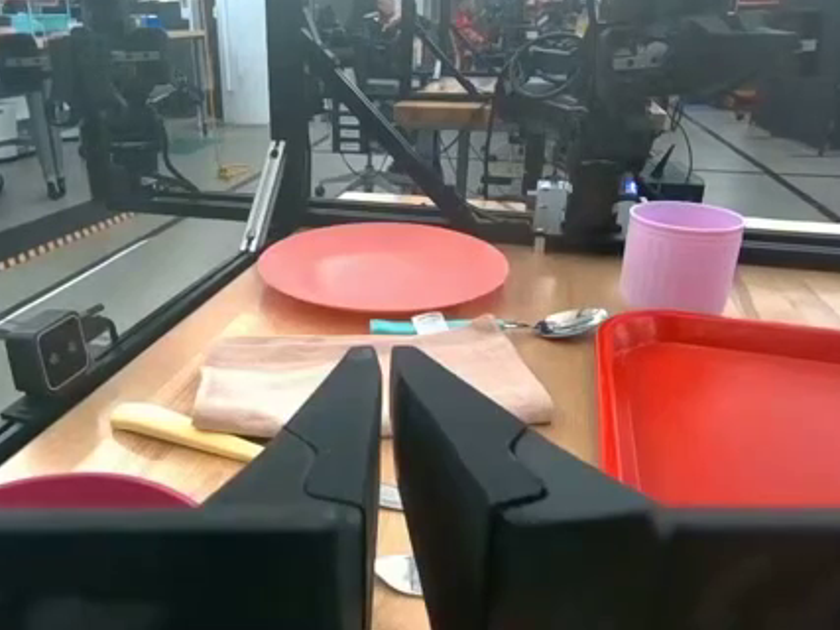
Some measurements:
The remaining forward travel before the fingers are even with the tray at column 766, row 414 is 258 mm.
The alignment correction needed for the tray at column 766, row 414 in the gripper frame is 272 mm to the right and 171 mm down.
